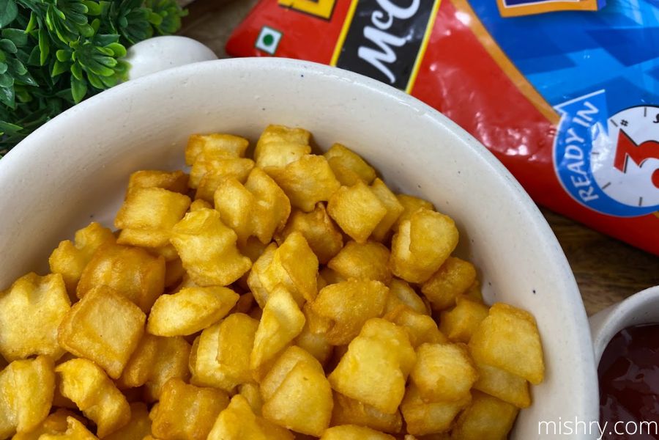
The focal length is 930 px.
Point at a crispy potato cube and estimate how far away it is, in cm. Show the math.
Pixel: (375, 367)
Opposite edges: (362, 401), (392, 323)
Size in the image = √((392 - 362)² + (401 - 323)²) = 84 px
True size ≈ 2.5 cm
Distance = focal length × true size / size in the image = 930 × 2.5 / 84 = 27.7 cm
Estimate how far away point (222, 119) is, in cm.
33.5
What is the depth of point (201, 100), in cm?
32.5
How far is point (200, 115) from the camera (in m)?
0.33
